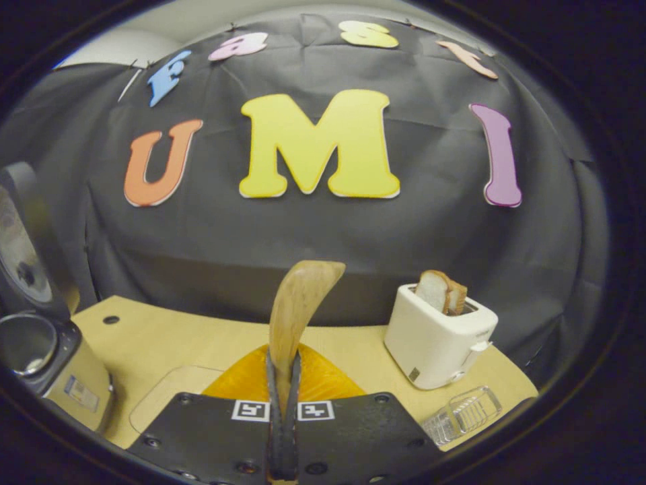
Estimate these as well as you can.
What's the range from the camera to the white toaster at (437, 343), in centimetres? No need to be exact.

27 cm

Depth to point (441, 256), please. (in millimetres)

458 mm

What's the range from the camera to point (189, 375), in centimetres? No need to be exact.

27 cm

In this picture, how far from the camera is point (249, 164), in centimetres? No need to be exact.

48 cm

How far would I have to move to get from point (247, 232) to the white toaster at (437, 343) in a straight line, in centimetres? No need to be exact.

46 cm

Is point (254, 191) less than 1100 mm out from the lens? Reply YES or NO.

YES

